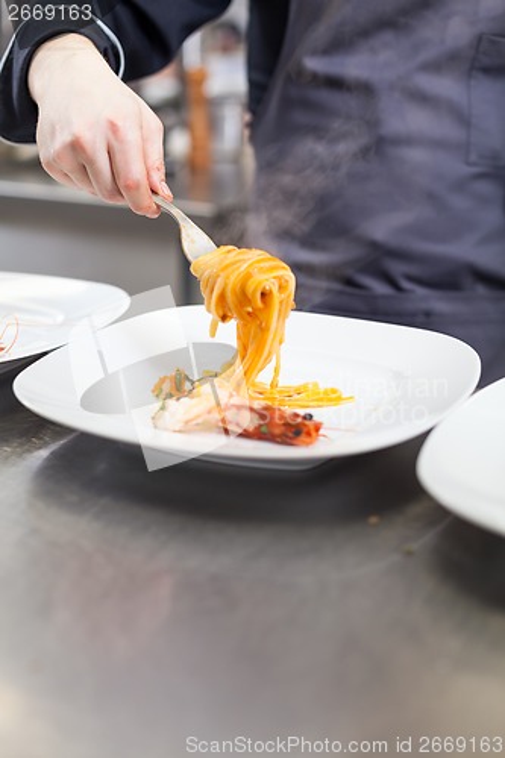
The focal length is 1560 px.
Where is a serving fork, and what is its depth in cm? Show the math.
Position in the image: (187, 231)
Edge pixels: (153, 193), (203, 253)
Apparent span = √((203 − 153)² + (253 − 193)²) = 78 px
Physical span ≈ 5.0 cm
Depth = focal length × physical span ÷ apparent span = 1560 × 5.0 ÷ 78 = 100.0 cm
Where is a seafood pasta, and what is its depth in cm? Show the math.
Position in the image: (257, 322)
Edge pixels: (223, 247), (293, 407)
Apparent span = √((293 − 223)² + (407 − 247)²) = 175 px
Physical span ≈ 10.6 cm
Depth = focal length × physical span ÷ apparent span = 1560 × 10.6 ÷ 175 = 94.5 cm
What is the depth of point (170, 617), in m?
0.729
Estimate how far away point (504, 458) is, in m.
0.808
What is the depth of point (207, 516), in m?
0.798
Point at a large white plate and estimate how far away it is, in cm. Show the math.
Position in the image: (310, 352)
Edge pixels: (14, 384), (478, 375)
Apparent span = √((478 − 14)² + (384 − 375)²) = 464 px
Physical span ≈ 27.4 cm
Depth = focal length × physical span ÷ apparent span = 1560 × 27.4 ÷ 464 = 92.1 cm
